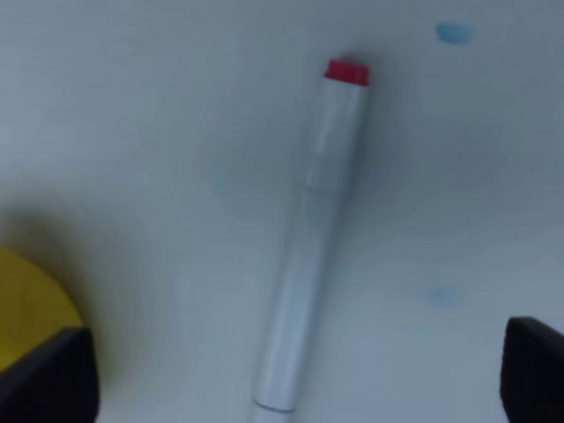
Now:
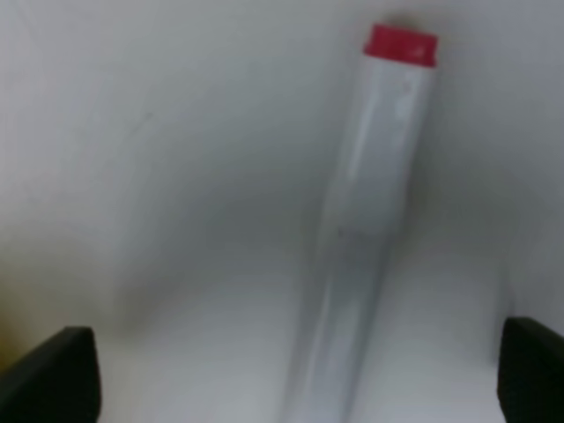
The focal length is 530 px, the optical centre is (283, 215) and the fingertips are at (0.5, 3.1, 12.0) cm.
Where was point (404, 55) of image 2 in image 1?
[348, 79]
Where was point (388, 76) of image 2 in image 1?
[338, 91]
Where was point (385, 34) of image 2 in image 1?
[336, 65]
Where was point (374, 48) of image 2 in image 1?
[329, 74]
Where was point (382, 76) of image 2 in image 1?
[335, 91]
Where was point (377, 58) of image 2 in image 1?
[332, 80]
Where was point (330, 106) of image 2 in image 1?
[301, 109]
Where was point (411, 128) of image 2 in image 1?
[353, 124]
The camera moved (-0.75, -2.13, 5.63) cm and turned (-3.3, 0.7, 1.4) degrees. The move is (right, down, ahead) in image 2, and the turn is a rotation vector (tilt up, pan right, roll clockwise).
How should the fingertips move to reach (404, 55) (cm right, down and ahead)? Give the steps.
In image 1: (348, 79)
Lens distortion: small
Corrected for the turn = (348, 79) rotated by (3.3, -0.7, -1.4) degrees = (339, 45)
Disparity in x = 339 - 404 = -65 px
Pixels from centre = 339 - 283 = 56 px
Depth = (focal length * move right - pixels from centre * move ahead) / disparity = (530 * (-0.75) - 56 * 5.63) / (-65) = (-397.5 - 315.28) / (-65) = -712.78 / (-65) = 11.0 cm
Right of the camera = (x - centre x) * depth / focal length = (404 - 283) * 11.0 / 530 = 2.5 cm
Down from the camera = (y - centre y) * depth / focal length = (55 - 215) * 11.0 / 530 = -3.3 cm
From the fingertips = (right, down, depth) - fingertips = (2.5, -3.3, 11.0) - (0.5, 3.1, 12.0) = (2.0, -6.4, -1.0) cm
Between the fingers? no
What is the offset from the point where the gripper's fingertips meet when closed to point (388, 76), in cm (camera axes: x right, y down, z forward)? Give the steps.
In image 1: (338, 91)
Lens distortion: small
Corrected for the turn = (338, 91) rotated by (3.3, -0.7, -1.4) degrees = (329, 57)
Disparity in x = 329 - 388 = -59 px
Pixels from centre = 329 - 283 = 46 px
Depth = (focal length * move right - pixels from centre * move ahead) / disparity = (530 * (-0.75) - 46 * 5.63) / (-59) = (-397.5 - 258.98) / (-59) = -656.48 / (-59) = 11.1 cm
Right of the camera = (x - centre x) * depth / focal length = (388 - 283) * 11.1 / 530 = 2.2 cm
Down from the camera = (y - centre y) * depth / focal length = (76 - 215) * 11.1 / 530 = -2.9 cm
From the fingertips = (right, down, depth) - fingertips = (2.2, -2.9, 11.1) - (0.5, 3.1, 12.0) = (1.7, -6.0, -0.9) cm
Between the fingers? no
